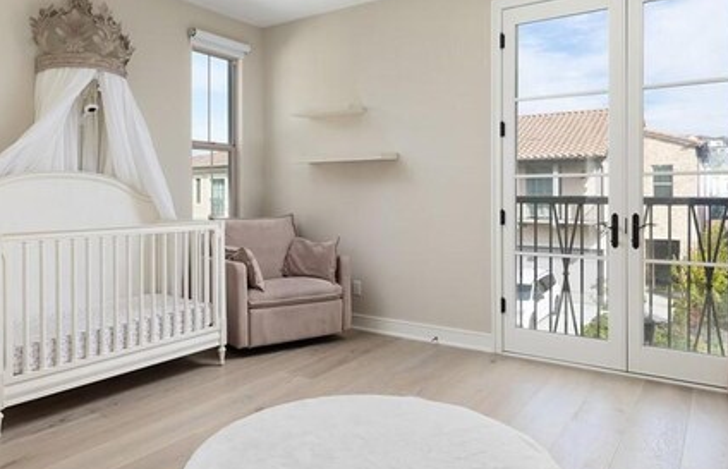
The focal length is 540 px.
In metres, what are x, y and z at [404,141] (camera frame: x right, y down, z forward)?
(0.30, -0.71, 4.07)

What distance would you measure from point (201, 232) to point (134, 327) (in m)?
0.71

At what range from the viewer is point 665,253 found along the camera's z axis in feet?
10.6

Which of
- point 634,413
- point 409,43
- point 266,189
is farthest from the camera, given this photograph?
point 266,189

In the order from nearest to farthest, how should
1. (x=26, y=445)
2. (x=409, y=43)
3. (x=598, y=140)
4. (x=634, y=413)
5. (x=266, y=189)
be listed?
(x=26, y=445)
(x=634, y=413)
(x=598, y=140)
(x=409, y=43)
(x=266, y=189)

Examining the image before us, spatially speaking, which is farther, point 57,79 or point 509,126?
point 509,126

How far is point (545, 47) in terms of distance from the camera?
350 cm

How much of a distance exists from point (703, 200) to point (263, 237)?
286 cm

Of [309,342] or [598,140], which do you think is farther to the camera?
[309,342]

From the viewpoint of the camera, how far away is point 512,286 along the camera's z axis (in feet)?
12.2

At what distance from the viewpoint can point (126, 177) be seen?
134 inches

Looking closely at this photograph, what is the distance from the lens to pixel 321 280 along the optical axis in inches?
159

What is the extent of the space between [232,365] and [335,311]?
858 millimetres

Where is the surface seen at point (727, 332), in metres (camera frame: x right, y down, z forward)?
(1.95, 0.51, 3.11)

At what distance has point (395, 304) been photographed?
4218 mm

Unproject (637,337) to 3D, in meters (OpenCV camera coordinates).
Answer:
(1.58, 0.59, 3.33)

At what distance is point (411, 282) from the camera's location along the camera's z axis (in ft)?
13.5

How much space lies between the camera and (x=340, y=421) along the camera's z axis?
2520 millimetres

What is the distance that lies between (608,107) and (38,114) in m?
3.43

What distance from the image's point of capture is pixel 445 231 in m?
3.95

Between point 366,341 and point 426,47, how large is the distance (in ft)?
7.22

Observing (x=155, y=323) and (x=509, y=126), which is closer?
(x=155, y=323)

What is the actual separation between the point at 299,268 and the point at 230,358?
907 millimetres
